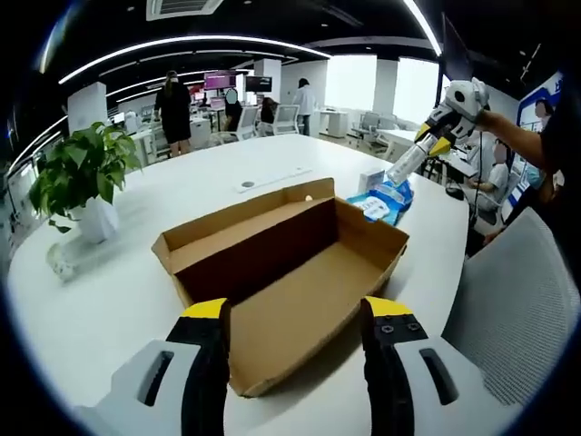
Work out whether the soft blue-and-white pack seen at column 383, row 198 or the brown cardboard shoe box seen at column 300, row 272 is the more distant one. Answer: the soft blue-and-white pack
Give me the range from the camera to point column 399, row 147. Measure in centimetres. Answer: 235.3 centimetres
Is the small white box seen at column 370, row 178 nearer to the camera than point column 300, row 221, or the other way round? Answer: point column 300, row 221
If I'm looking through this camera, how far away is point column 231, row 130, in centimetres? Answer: 239.7 centimetres
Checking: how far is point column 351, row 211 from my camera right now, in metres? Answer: 0.320 metres
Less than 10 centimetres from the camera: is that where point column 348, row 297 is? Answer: no
